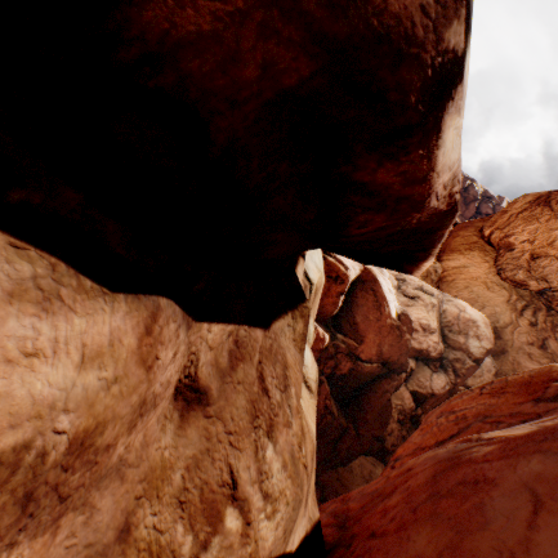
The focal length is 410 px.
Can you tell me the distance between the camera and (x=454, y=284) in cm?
4133

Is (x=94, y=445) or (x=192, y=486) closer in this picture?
(x=94, y=445)

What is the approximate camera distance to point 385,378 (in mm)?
23899

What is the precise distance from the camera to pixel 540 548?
3.30 meters

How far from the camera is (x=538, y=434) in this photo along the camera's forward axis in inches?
220

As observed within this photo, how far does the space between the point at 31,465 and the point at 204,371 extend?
6.66 feet

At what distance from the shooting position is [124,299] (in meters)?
2.55

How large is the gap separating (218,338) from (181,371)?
520 mm

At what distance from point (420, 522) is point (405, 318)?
19134 millimetres

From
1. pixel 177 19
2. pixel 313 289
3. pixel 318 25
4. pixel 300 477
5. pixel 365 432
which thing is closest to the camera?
pixel 177 19

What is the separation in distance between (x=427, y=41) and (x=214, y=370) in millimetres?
3223

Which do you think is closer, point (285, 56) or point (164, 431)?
point (285, 56)

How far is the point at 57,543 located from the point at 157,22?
281 centimetres

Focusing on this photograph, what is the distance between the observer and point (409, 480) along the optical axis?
6161 millimetres

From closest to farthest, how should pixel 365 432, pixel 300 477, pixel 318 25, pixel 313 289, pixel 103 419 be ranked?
pixel 318 25 → pixel 103 419 → pixel 300 477 → pixel 313 289 → pixel 365 432

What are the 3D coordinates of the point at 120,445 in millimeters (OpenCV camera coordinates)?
(-1028, 1054, 2790)

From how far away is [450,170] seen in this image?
3.30 m

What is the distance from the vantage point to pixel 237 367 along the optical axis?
4.26 meters

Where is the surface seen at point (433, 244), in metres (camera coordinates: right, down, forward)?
(1.67, -0.40, 4.48)

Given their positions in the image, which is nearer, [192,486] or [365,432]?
[192,486]

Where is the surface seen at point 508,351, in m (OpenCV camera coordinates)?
(20.45, 6.19, 38.22)

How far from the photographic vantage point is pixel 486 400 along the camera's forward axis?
11227 millimetres

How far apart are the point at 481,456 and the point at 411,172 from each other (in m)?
4.21
